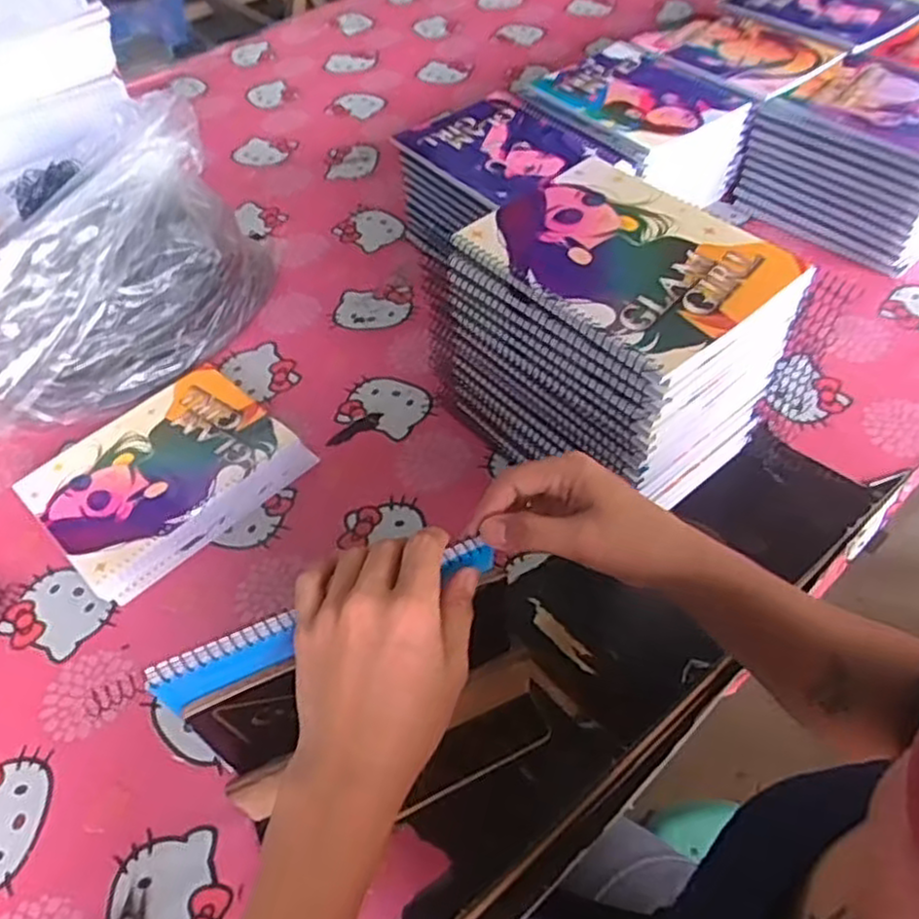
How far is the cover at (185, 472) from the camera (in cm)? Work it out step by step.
Edges: (61, 551), (262, 406)
Real size ≈ 21.4 cm
Apparent size = √((262 − 61)² + (551 − 406)²) = 248 px
Focal length ≈ 730 px
Depth = focal length × real size / apparent size = 730 × 21.4 / 248 = 63.0 cm
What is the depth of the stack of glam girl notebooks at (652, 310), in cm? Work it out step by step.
Edges: (450, 242), (773, 371)
Real size ≈ 27.1 cm
Apparent size = √((773 − 450)² + (371 − 242)²) = 348 px
Depth = focal length × real size / apparent size = 730 × 27.1 / 348 = 56.8 cm
